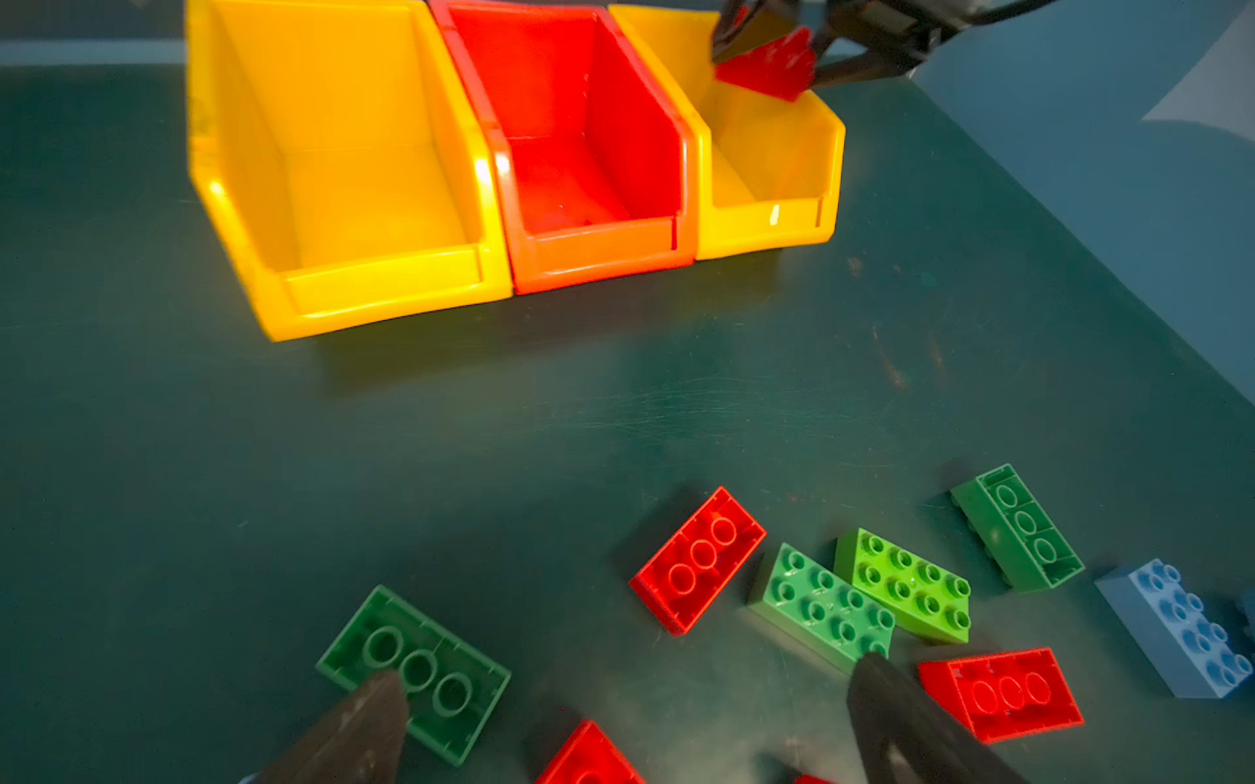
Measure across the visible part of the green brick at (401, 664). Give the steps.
Real size ≈ 6.5 cm
Opposite edges: (344, 626), (486, 722)
Size in the image = √((486 - 344)² + (722 - 626)²) = 171 px
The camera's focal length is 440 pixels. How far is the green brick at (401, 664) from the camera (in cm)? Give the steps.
Distance = focal length · real size / size in the image = 440 · 6.5 / 171 = 16.7 cm
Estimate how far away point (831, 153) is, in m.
0.299
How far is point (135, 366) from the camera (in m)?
0.215
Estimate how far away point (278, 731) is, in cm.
16.8
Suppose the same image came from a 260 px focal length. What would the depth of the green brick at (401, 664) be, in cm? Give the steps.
Distance = focal length · real size / size in the image = 260 · 6.5 / 171 = 9.9 cm
